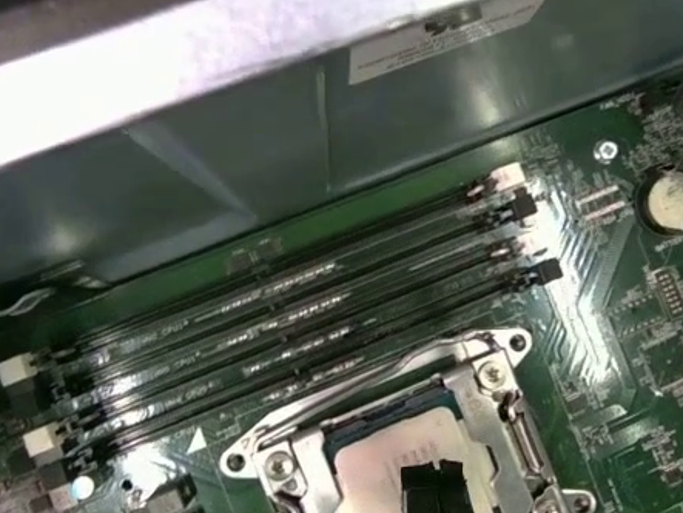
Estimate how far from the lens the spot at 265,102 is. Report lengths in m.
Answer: 0.084
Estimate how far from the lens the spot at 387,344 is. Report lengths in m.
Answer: 0.189
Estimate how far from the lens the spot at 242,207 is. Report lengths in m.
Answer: 0.158
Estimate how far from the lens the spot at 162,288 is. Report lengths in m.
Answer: 0.190
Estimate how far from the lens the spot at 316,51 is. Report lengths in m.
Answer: 0.044
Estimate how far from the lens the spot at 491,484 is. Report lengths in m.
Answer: 0.182
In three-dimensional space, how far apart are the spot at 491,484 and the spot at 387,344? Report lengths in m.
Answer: 0.053
